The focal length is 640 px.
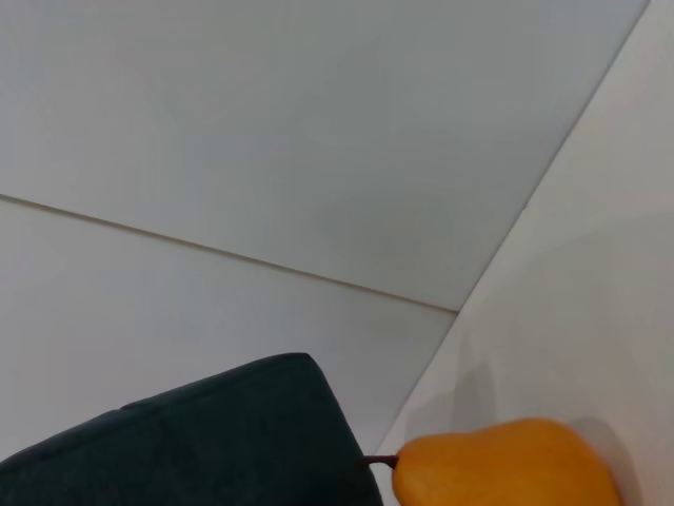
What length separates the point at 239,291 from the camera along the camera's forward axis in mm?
424

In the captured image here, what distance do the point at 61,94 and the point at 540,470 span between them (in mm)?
296

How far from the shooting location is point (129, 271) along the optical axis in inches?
16.22

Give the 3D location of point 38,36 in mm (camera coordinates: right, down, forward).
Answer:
(-154, -110, 325)

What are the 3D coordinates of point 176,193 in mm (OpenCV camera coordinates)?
(-99, -36, 378)

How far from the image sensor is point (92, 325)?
0.440m

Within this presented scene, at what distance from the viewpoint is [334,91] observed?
0.345m

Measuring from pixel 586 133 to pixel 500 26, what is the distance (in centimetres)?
7.2

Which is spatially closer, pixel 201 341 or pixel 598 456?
pixel 598 456

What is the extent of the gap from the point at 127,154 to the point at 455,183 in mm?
190

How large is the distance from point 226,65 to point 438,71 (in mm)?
112

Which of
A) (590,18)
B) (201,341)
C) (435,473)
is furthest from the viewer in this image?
(201,341)

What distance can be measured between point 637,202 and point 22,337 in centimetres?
39.6

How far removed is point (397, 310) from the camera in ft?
1.437

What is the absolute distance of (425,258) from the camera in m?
0.411

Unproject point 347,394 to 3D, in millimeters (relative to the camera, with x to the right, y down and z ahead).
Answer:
(2, 108, 494)

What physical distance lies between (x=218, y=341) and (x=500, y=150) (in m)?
0.232

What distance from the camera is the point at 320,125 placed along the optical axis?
1.169ft

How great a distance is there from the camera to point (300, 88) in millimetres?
344

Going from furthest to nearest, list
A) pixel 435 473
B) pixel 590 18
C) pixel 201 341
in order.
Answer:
pixel 201 341, pixel 590 18, pixel 435 473

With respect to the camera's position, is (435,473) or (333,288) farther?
(333,288)

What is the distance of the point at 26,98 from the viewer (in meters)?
0.343

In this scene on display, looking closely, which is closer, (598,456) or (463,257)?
(598,456)
